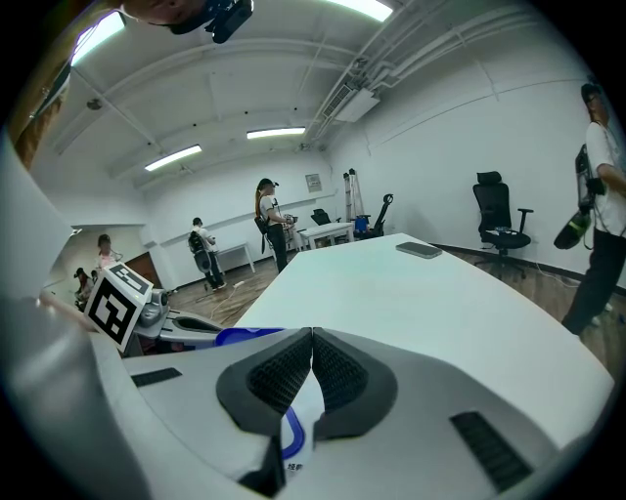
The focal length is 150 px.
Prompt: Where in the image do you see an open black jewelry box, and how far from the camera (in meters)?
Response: I don't see any open black jewelry box in this image.

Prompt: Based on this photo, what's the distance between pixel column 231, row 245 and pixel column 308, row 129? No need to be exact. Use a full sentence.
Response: A string stretched from pixel column 231, row 245 to pixel column 308, row 129 would measure 3.6 meters.

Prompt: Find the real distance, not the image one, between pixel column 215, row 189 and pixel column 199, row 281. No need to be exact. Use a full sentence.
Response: The actual distance between pixel column 215, row 189 and pixel column 199, row 281 is close to 2.7 meters.

